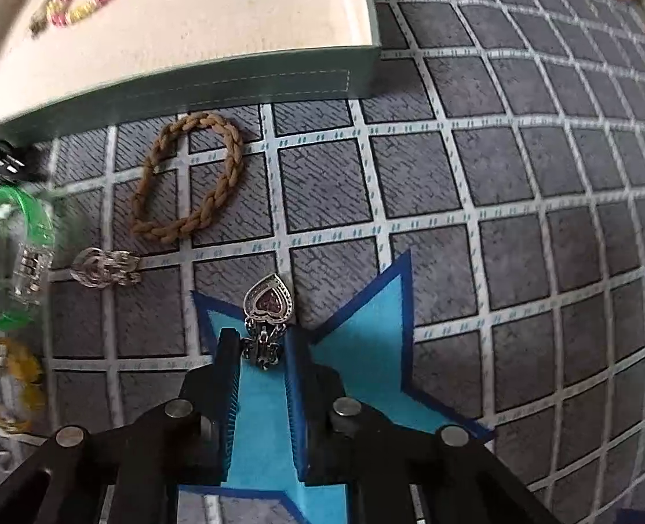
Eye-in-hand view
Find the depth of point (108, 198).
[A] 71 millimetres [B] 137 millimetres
B
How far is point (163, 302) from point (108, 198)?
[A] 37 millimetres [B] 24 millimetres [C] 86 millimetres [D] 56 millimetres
D
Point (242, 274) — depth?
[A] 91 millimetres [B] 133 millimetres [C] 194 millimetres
B
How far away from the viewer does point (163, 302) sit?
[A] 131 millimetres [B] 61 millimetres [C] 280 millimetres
A
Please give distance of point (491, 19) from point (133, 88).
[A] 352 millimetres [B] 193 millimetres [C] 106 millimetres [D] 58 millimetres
B
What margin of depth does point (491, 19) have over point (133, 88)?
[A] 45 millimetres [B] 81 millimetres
A
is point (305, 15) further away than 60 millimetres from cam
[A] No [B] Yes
B
